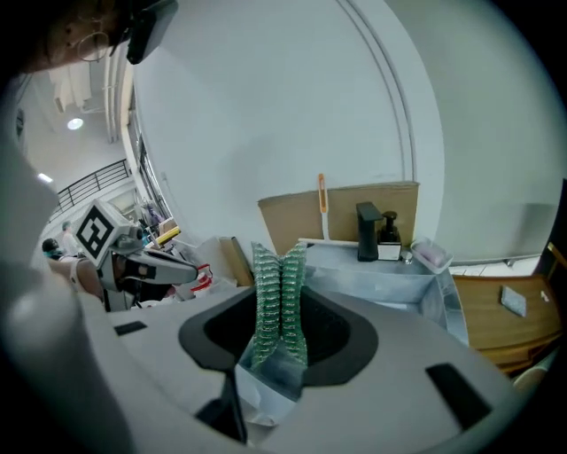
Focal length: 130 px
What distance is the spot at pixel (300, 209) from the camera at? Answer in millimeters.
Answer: 522 mm.
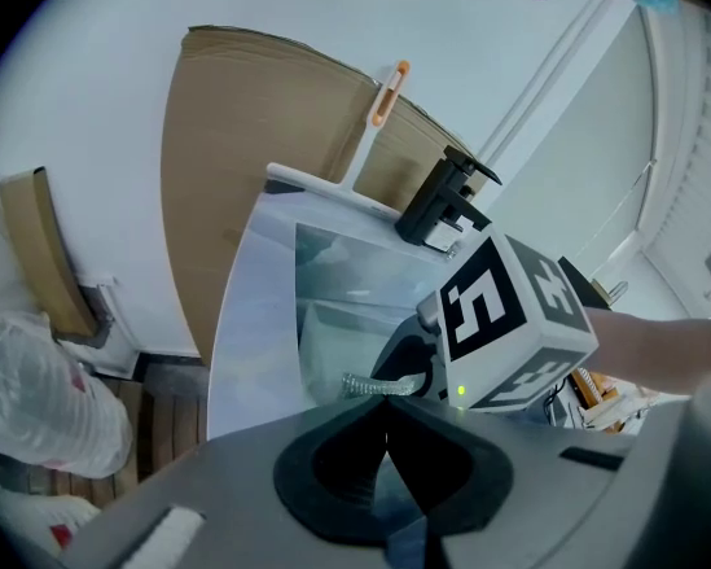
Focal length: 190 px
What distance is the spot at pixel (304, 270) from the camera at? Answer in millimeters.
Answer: 283 mm.
